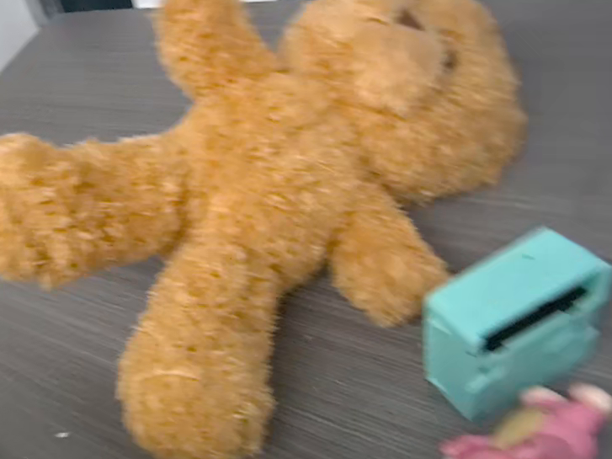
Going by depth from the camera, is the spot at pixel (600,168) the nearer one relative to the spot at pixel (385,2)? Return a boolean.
False

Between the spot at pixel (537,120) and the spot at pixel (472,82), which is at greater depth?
I think the spot at pixel (537,120).

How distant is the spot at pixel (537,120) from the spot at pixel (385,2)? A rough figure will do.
Straight line: 0.15m.

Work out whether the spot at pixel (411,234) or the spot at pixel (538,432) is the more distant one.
The spot at pixel (411,234) sits farther back.

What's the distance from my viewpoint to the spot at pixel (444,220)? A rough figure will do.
0.39m or so.

